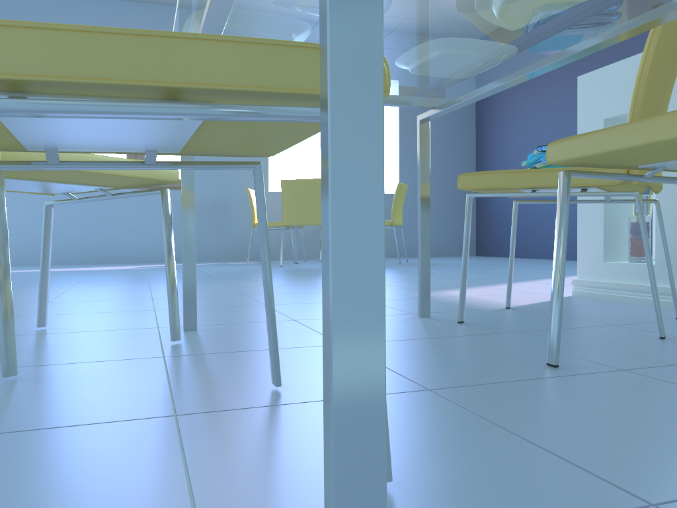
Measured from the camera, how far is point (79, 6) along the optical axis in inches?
215

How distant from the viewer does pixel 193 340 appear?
50.0 inches

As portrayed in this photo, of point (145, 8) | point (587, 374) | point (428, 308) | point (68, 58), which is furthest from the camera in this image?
point (145, 8)

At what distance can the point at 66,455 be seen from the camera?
0.60 m

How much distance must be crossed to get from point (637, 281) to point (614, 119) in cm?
57

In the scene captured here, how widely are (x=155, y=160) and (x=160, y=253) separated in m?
5.20

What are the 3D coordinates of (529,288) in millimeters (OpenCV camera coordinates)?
(806, 147, 2477)

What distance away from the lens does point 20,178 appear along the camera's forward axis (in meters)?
1.08

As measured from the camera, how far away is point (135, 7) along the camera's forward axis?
5614 mm

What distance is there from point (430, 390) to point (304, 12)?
616mm

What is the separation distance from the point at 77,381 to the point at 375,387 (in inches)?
29.3

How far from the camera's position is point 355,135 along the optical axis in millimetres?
312

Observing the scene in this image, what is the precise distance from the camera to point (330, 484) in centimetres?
31

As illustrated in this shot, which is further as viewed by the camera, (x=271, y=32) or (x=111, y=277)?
(x=111, y=277)

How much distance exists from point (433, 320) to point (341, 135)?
1.29 metres

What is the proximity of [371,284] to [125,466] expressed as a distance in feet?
1.26

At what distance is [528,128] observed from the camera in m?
5.90

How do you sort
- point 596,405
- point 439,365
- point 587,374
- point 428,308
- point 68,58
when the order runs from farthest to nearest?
point 428,308
point 439,365
point 587,374
point 596,405
point 68,58

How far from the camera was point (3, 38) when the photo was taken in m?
0.41

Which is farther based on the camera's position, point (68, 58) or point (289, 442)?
point (289, 442)

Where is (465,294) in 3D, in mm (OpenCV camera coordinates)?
(321, 102, 1488)

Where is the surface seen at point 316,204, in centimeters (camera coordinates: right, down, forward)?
(-18, -40, 469)

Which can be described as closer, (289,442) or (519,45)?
(289,442)
